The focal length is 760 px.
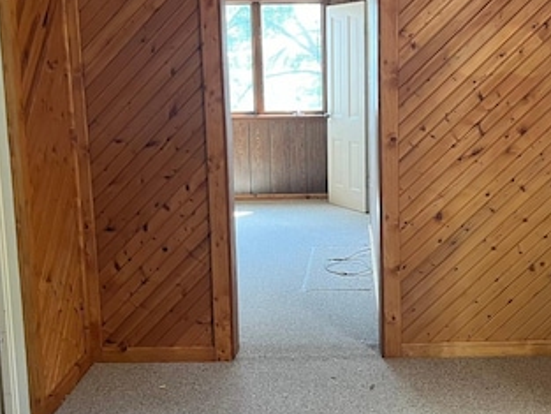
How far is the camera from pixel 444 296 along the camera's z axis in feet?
12.8

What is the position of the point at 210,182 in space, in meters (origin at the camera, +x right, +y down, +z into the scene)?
(-0.32, -0.12, 3.88)

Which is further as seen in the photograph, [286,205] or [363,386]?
[286,205]

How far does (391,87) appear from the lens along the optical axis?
3710 millimetres

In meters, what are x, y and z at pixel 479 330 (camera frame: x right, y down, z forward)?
(1.07, 0.65, 3.92)

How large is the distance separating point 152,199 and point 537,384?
2097mm

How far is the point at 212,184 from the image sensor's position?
12.7ft

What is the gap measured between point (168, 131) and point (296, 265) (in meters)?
2.28

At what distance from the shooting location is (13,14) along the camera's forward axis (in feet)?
10.5

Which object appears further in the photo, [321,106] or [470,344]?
[321,106]

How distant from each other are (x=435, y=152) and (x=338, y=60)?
4.38 meters

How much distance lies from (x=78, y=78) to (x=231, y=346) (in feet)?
5.07

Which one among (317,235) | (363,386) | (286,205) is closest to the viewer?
(363,386)

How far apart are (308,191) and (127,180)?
486 cm

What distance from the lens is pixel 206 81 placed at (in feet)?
12.4

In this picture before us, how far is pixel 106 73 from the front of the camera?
3837 millimetres

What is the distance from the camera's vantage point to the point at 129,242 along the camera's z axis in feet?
13.1

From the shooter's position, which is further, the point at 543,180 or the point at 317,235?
the point at 317,235

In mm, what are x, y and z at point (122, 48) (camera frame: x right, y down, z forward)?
(-735, -770, 3805)

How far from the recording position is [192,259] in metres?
3.98

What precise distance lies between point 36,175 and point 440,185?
1890 mm

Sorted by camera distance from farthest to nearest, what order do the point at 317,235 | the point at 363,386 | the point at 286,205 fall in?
the point at 286,205 → the point at 317,235 → the point at 363,386

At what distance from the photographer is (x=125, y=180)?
393cm
